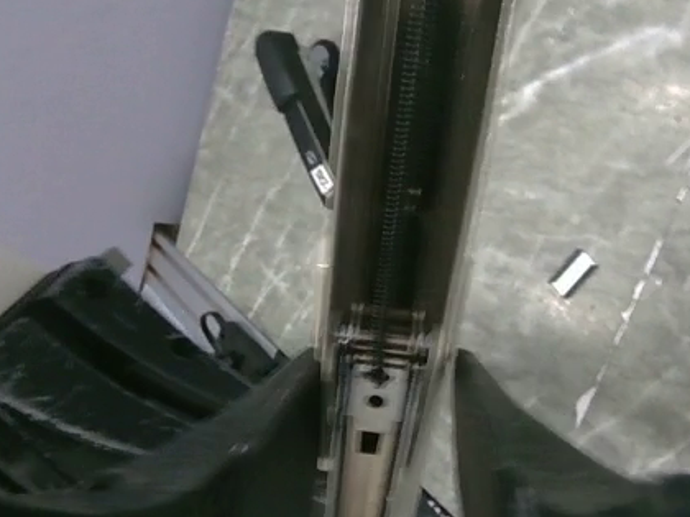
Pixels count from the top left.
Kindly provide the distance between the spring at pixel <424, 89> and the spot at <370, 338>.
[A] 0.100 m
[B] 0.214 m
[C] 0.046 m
C
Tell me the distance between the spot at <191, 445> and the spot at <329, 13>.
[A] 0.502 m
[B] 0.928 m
A
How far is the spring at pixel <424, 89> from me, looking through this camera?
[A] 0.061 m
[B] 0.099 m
B
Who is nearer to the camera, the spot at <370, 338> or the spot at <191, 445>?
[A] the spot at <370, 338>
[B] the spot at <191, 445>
B
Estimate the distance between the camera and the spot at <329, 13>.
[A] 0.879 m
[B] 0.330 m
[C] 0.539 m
C
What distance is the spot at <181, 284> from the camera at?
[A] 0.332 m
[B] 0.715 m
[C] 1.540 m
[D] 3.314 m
B
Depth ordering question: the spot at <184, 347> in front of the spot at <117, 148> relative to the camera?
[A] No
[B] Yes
B
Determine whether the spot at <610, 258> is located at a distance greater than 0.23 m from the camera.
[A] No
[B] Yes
B
